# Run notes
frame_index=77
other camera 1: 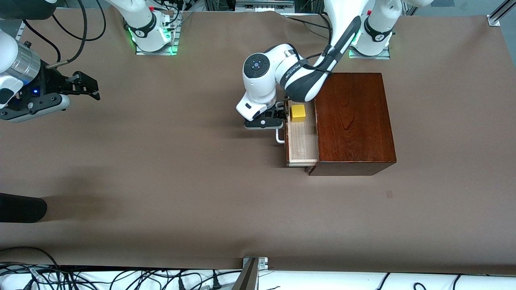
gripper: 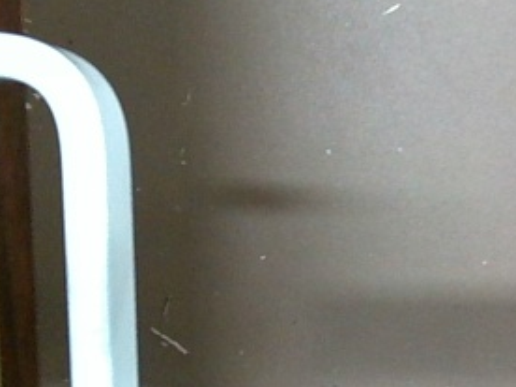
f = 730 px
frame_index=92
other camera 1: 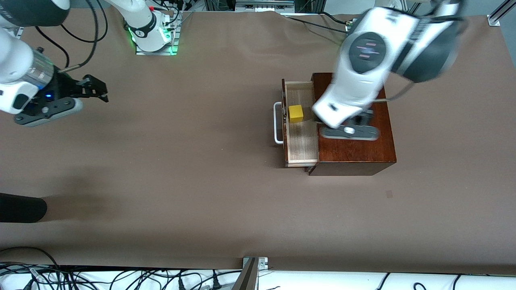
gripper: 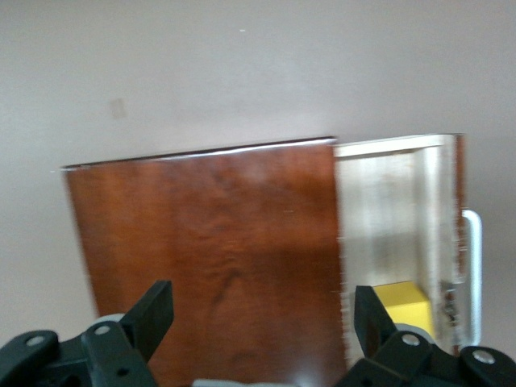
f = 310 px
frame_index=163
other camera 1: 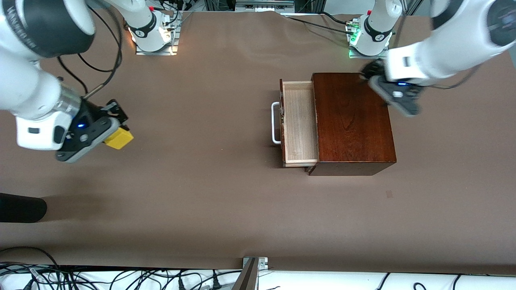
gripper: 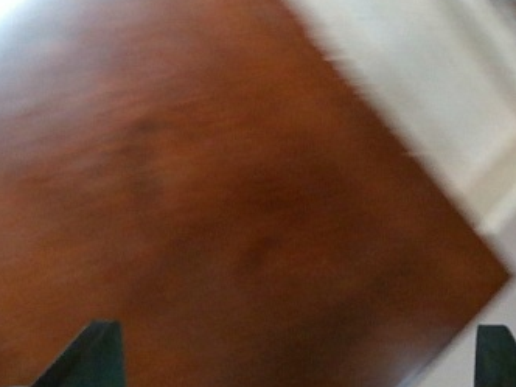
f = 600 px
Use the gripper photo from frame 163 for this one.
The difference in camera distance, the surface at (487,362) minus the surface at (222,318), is -198 millimetres.
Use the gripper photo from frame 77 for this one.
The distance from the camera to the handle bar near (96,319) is 121 millimetres.
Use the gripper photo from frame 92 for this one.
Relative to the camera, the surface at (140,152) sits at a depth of 503 millimetres.
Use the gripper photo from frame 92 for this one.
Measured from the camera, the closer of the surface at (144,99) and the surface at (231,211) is the surface at (231,211).
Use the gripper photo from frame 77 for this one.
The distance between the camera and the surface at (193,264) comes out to 286 millimetres.
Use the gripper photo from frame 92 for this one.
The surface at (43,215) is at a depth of 551 millimetres.
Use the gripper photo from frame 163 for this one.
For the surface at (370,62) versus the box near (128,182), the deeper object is the surface at (370,62).
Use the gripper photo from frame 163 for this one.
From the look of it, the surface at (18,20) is 283 millimetres from the camera.
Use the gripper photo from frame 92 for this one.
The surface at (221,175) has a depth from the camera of 278 millimetres.
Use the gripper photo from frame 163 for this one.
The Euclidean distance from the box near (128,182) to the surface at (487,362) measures 213 millimetres.
